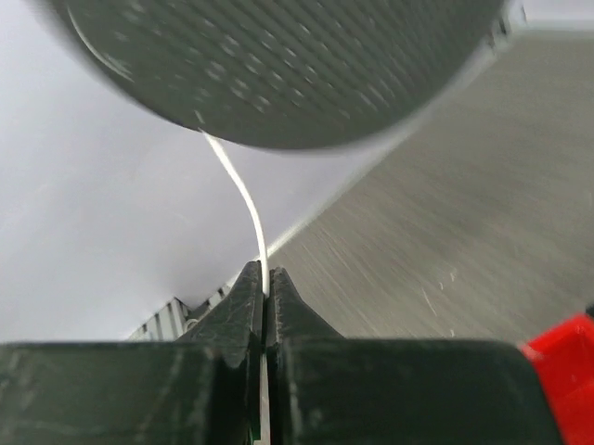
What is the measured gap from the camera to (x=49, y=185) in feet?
1.788

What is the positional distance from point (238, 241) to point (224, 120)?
0.585 m

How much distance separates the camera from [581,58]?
531 mm

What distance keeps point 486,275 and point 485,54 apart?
417 mm

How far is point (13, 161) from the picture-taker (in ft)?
1.687

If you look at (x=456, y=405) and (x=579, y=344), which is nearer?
(x=456, y=405)

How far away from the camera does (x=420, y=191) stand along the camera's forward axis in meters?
0.539

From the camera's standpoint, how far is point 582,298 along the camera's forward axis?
0.350 meters

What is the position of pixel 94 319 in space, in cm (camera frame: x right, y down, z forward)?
(-34.7, 16.6, 66.3)

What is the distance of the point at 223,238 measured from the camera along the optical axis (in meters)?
0.690

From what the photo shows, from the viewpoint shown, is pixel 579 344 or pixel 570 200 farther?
pixel 570 200

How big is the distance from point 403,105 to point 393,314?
12.45 inches

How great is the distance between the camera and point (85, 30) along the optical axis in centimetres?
10.3

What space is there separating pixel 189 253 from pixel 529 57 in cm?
59.7

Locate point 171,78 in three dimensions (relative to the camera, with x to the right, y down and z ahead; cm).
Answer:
(-3.7, -4.3, 11.7)

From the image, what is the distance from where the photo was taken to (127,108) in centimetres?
54.3

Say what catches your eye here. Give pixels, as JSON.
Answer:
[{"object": "cable", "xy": [243, 190]}]

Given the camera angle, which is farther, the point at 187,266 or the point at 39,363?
the point at 187,266
